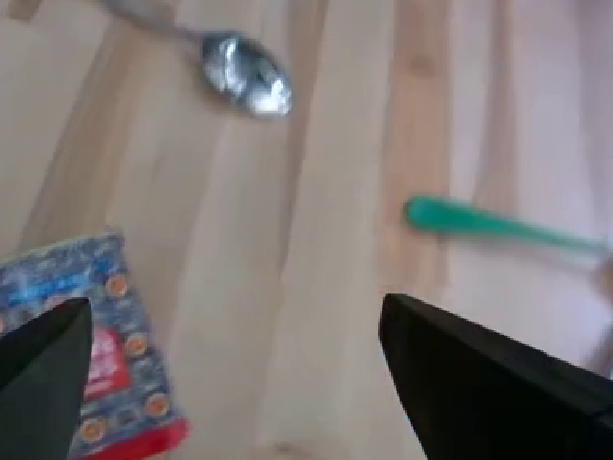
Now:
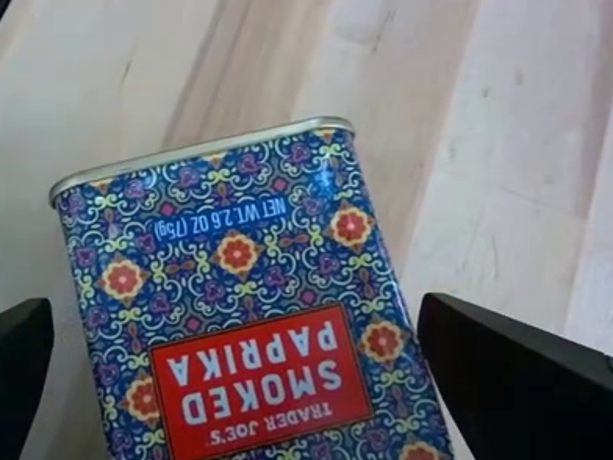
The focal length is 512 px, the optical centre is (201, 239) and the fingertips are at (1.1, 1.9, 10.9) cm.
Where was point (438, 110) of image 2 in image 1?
[190, 223]
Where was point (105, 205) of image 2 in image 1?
out of view
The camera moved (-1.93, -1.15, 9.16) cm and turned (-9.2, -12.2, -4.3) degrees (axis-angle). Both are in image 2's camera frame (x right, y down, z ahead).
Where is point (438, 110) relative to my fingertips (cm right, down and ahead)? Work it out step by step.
Same point in image 1: (190, 223)
Lens distortion: small
With the camera's turn undone = (190, 223) rotated by (9.2, 12.2, 4.3) degrees = (306, 142)
Shift in x = 306 - 438 = -132 px
Pixels from centre = 306 - 201 = 105 px
Depth = (focal length * move right - pixels from centre * move ahead) / shift = (512 * (-1.93) - 105 * 9.16) / (-132) = (-988.16 - 961.8) / (-132) = -1949.96 / (-132) = 14.8 cm
Right of the camera = (x - centre x) * depth / focal length = (438 - 201) * 14.8 / 512 = 6.9 cm
Down from the camera = (y - centre y) * depth / focal length = (110 - 239) * 14.8 / 512 = -3.7 cm
From the fingertips = (right, down, depth) - fingertips = (6.9, -3.7, 14.8) - (1.1, 1.9, 10.9) = (5.8, -5.6, 3.9) cm
Would the fingertips close on that exact spot? no
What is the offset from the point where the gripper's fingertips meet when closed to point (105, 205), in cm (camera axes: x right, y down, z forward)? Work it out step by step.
Same point in image 1: out of view, so can't triangulate
Estimated depth: about 9.9 cm
Right of the camera = (x - centre x) * depth / focal length = (105 - 201) * 9.9 / 512 = -1.9 cm
Down from the camera = (y - centre y) * depth / focal length = (205 - 239) * 9.9 / 512 = -0.7 cm
From the fingertips = (right, down, depth) - fingertips = (-1.9, -0.7, 9.9) - (1.1, 1.9, 10.9) = (-3.0, -2.6, -1.0) cm
Would the fingertips close on that exact spot? no
